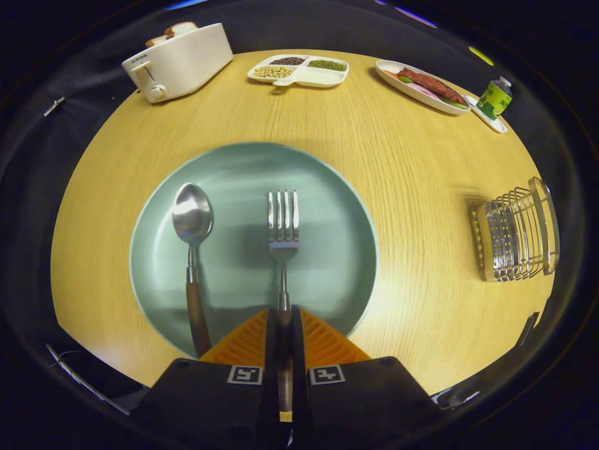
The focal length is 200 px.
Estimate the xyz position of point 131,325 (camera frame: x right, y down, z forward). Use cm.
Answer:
(-17.6, 12.0, 13.4)

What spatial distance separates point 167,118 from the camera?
23.3cm

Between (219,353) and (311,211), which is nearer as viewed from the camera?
(219,353)

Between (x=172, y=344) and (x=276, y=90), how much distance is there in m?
0.36

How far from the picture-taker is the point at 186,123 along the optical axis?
22.3cm

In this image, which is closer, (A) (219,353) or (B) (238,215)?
(A) (219,353)

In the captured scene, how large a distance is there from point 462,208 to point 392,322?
0.491 ft

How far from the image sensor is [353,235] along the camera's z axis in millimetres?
153

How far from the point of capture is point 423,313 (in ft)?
0.43

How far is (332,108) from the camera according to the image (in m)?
0.22

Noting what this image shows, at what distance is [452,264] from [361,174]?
0.425 ft

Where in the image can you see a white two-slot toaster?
(179, 63)

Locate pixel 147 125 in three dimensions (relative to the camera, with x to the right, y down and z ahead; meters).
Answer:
(-0.250, -0.197, 0.232)

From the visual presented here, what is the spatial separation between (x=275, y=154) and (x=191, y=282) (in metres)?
0.14

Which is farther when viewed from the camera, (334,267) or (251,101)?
(251,101)

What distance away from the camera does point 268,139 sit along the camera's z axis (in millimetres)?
204

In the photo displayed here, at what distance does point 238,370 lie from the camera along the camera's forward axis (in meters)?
0.06

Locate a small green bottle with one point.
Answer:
[493,99]

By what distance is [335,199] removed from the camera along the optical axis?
0.16 metres
